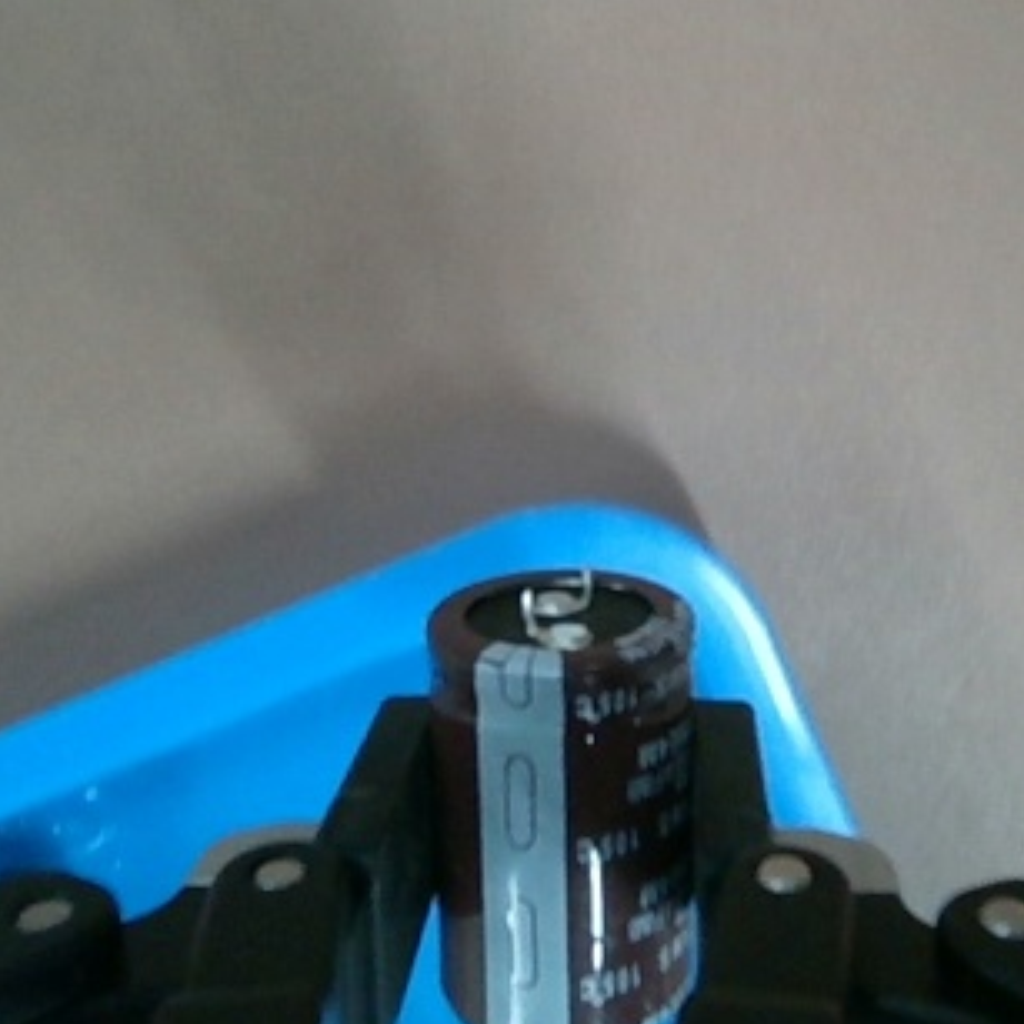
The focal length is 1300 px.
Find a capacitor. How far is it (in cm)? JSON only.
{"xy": [562, 668], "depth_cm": 13.0}
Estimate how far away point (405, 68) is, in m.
0.228
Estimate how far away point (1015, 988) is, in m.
0.101
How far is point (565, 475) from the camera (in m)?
0.244
